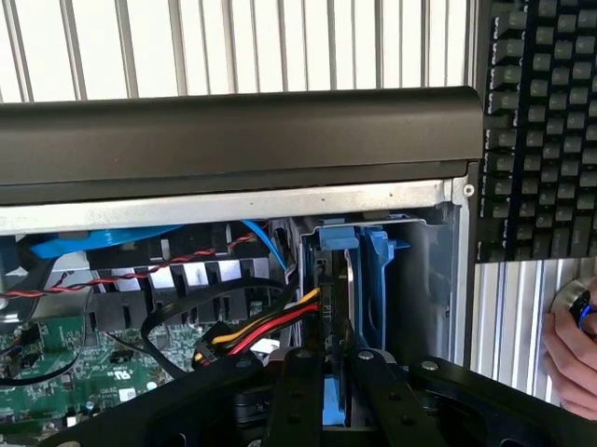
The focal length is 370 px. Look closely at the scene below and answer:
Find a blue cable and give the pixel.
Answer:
(92, 245)

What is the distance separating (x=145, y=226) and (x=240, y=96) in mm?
66

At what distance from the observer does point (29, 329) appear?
29.5 cm

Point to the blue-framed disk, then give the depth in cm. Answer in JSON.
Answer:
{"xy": [335, 297], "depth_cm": 17.5}

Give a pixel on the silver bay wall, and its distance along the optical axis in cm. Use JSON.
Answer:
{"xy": [438, 278], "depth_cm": 19.2}

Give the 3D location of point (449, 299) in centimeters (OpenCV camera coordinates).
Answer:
(7.3, 3.5, 17.8)

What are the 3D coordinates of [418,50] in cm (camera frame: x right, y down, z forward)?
(10.2, -15.0, 30.8)

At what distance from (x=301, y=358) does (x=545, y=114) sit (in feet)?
0.993

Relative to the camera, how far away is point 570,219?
31.2cm

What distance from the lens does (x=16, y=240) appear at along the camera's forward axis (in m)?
0.163

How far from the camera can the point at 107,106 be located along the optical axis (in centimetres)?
13.8

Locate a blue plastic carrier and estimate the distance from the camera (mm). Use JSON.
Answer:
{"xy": [379, 278], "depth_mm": 200}

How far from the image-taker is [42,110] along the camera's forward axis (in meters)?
0.136

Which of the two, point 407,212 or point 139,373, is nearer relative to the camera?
point 407,212

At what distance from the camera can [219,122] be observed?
0.455ft

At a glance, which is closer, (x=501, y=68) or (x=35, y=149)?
(x=35, y=149)

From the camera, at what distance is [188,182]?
0.140 meters

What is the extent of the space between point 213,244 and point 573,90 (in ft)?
1.002

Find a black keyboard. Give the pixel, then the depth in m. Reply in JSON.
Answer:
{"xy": [540, 121], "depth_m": 0.290}

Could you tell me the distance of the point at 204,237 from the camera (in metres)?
0.208

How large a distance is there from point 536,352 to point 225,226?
1.189 ft

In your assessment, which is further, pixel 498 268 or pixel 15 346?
pixel 498 268
